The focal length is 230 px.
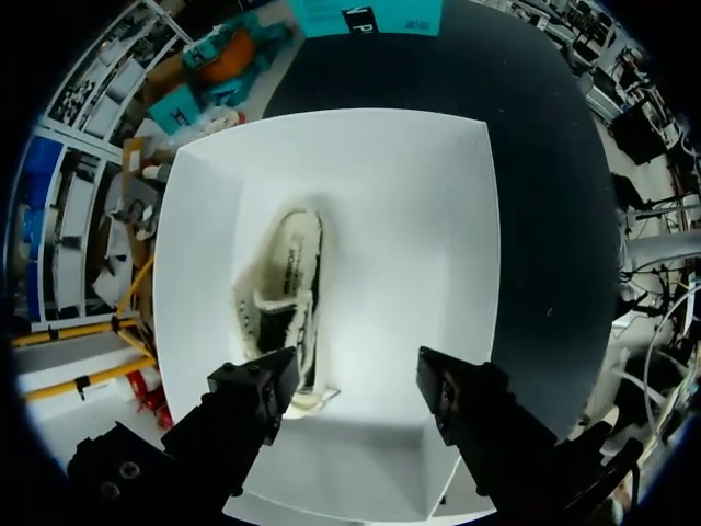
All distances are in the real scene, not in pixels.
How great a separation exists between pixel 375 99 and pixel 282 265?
28.3cm

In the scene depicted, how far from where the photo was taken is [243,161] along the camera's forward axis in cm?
22.6

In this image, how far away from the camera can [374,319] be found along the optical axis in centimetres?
27.3

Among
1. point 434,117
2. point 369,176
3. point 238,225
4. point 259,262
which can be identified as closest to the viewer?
point 434,117

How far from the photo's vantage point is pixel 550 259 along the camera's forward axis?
0.802 ft

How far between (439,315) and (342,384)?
152 millimetres

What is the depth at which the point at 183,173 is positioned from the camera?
17.9 cm

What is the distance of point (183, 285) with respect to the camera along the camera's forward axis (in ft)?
0.663

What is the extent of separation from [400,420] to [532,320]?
0.229 m

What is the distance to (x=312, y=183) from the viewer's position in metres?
0.286

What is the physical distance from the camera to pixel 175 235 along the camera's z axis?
7.28 inches

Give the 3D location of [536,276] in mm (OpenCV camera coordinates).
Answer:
(245, 10, 248)

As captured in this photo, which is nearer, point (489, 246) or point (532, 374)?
point (489, 246)

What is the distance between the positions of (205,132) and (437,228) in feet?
4.769

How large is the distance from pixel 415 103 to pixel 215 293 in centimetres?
39.4

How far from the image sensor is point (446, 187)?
262 millimetres

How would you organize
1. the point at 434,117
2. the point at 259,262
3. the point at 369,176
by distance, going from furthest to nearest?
the point at 369,176 > the point at 259,262 > the point at 434,117

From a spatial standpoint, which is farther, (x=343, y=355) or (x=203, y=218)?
(x=343, y=355)

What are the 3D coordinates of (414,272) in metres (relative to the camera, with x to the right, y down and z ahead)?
(0.068, 0.003, 0.269)

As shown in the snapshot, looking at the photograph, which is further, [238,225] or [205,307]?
[238,225]

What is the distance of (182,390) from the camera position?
0.610 ft

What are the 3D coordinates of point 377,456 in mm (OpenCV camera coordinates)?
(28, 262, 246)

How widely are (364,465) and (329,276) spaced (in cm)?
26.2
